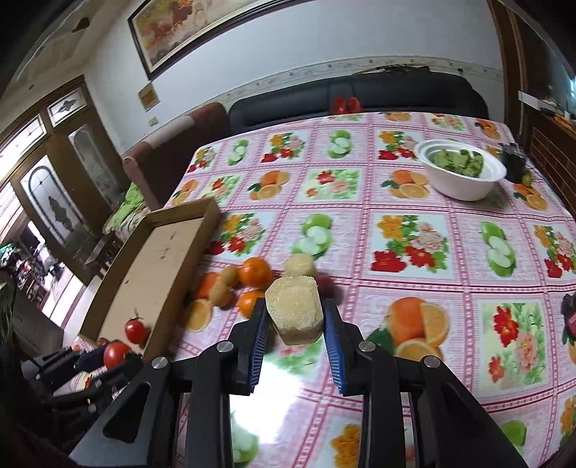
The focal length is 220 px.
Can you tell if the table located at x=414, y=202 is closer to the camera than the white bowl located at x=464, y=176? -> no
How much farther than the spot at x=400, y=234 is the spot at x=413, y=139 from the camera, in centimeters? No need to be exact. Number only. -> 11
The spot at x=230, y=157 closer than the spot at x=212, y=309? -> no
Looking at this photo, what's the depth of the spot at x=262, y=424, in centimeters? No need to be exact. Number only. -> 15
